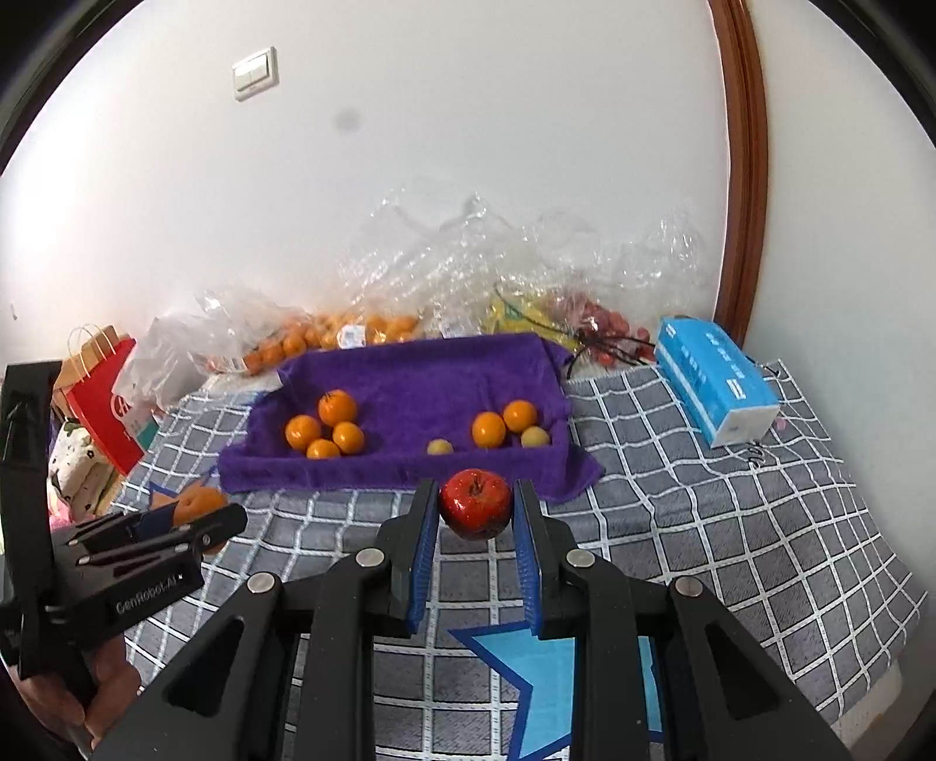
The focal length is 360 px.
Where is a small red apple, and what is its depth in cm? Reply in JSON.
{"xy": [475, 500], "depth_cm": 10.3}
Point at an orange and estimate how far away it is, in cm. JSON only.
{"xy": [303, 429], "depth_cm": 35.4}
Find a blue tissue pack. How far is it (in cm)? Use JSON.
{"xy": [723, 389], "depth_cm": 29.1}
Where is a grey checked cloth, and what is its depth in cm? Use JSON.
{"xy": [771, 524], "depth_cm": 22.2}
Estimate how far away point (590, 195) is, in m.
0.474
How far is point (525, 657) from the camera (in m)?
0.189
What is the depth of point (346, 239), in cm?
52.2
